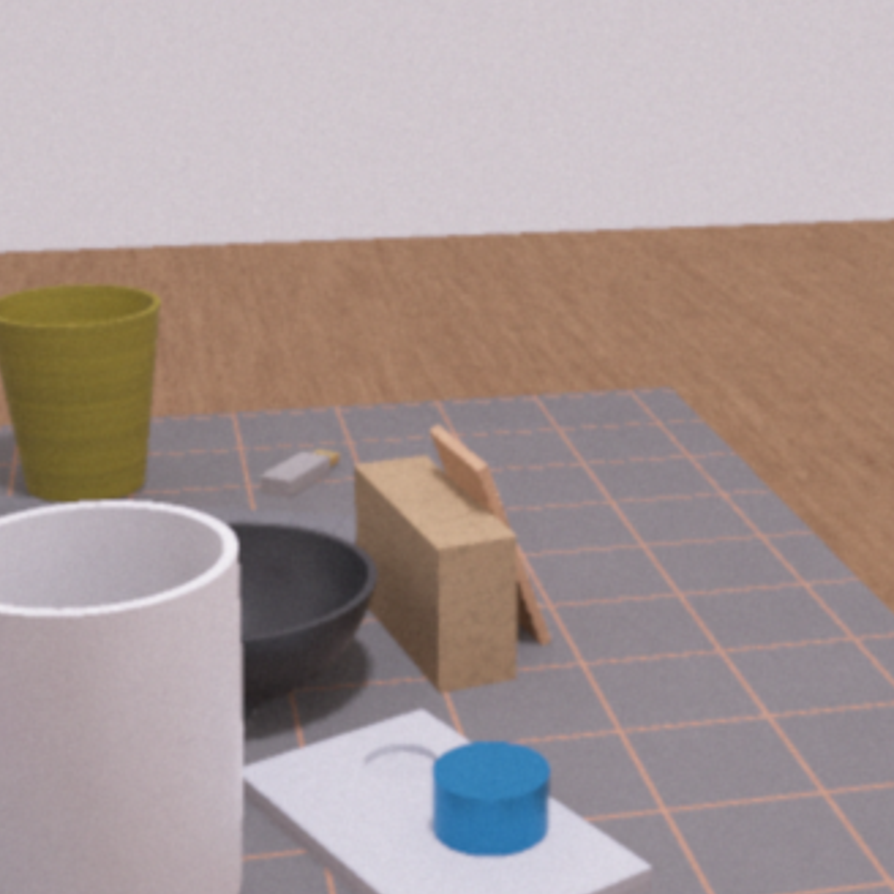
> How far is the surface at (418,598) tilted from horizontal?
approximately 90 degrees
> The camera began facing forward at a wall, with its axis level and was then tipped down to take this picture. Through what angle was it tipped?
approximately 19 degrees
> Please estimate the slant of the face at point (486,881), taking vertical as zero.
approximately 90 degrees
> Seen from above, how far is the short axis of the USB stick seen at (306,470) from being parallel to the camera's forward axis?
approximately 63 degrees
